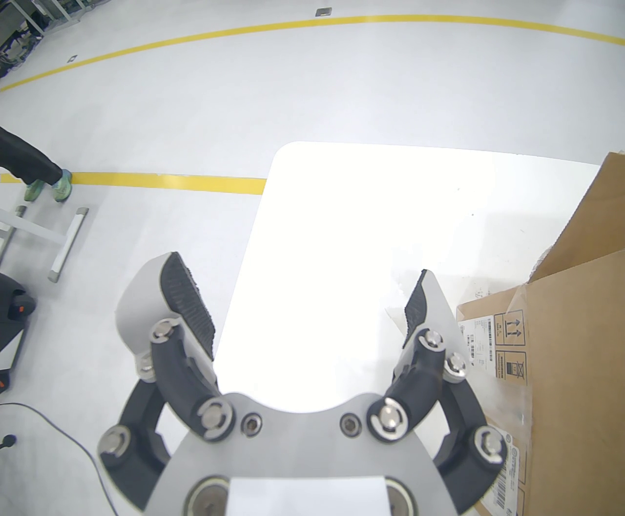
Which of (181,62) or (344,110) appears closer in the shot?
(344,110)

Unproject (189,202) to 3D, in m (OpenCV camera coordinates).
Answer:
(-0.634, -0.324, 1.276)

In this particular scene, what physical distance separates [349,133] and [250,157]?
22.20 inches

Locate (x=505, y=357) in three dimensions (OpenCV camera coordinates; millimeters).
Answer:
(194, 93, 213)

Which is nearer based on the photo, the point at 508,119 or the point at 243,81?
the point at 508,119

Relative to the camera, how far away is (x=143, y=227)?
1.272m

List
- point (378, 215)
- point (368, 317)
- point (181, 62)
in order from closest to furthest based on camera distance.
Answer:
point (368, 317) → point (378, 215) → point (181, 62)

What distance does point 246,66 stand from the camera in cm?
156.9

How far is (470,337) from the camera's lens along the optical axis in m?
0.298

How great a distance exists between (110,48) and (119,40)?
5.10 inches

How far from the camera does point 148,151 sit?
4.777ft

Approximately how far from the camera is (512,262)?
360 mm

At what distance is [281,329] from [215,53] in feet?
7.241

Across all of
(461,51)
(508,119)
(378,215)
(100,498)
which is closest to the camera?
(378,215)

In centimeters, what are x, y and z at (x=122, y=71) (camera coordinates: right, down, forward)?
(-153.9, -160.4, 182.3)

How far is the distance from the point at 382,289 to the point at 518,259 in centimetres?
22.6

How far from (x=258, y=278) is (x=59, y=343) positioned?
4.784 feet

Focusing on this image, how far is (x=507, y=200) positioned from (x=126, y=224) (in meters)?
1.650

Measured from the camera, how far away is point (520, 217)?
37.9 centimetres

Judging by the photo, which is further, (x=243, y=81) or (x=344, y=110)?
(x=243, y=81)

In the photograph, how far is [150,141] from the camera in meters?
1.482

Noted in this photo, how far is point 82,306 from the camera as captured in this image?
3.873 ft

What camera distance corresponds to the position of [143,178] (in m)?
1.389
